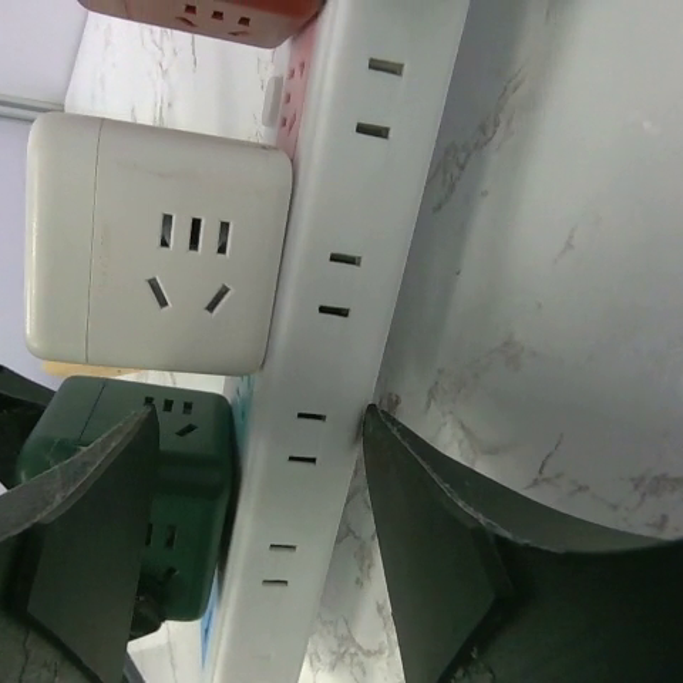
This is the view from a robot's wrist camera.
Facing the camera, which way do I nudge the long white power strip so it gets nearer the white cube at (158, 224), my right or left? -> right
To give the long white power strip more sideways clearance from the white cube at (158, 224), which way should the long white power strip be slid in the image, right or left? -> right
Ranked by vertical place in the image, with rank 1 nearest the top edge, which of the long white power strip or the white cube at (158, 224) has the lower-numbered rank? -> the long white power strip
